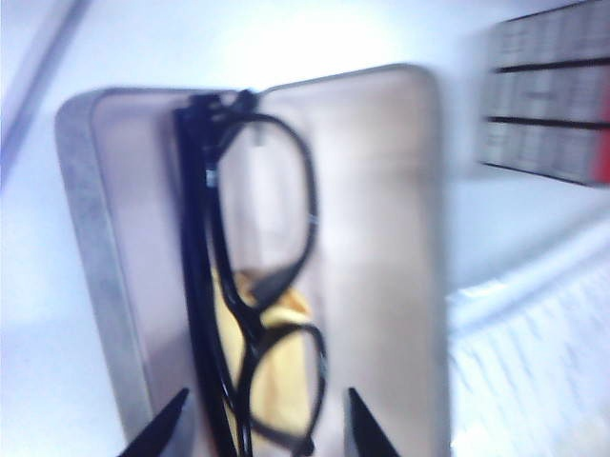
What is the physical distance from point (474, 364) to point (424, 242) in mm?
65

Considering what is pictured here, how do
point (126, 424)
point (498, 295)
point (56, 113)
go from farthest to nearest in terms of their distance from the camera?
point (498, 295), point (126, 424), point (56, 113)

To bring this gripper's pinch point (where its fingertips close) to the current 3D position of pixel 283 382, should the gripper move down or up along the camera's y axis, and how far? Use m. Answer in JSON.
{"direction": "down", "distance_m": 0.022}

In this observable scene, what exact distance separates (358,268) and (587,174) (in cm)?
8.9

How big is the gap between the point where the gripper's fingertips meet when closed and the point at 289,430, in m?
0.086

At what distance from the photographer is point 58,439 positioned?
170 mm

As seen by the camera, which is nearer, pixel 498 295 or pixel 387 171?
pixel 387 171

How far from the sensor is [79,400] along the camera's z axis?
169 millimetres

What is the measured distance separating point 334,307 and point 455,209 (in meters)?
0.068

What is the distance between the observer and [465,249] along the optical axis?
0.196 m

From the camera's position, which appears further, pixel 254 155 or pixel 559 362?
pixel 559 362

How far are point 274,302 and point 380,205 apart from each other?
6.2 centimetres

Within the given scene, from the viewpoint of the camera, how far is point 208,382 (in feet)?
0.475

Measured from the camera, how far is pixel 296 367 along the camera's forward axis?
16.7 centimetres

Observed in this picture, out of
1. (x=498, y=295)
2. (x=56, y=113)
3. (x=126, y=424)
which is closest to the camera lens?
(x=56, y=113)

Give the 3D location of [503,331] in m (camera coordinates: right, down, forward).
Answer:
(0.090, 0.049, 0.204)

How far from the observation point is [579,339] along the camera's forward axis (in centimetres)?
21.5

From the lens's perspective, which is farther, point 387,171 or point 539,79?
point 387,171

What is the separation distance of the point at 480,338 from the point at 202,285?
0.440ft

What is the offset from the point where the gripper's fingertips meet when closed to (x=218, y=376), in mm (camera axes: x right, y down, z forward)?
(-21, 12, 48)

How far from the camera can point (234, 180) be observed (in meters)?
0.159

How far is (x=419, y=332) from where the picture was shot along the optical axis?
0.648ft

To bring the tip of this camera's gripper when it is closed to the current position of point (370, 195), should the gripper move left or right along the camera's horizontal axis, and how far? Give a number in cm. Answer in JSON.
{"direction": "right", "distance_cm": 3.3}

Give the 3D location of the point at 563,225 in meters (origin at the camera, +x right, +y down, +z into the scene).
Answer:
(0.119, -0.001, 0.205)

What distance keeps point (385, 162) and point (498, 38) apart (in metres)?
0.065

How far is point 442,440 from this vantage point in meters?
0.209

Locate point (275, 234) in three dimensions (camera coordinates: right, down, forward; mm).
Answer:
(-14, 3, 170)
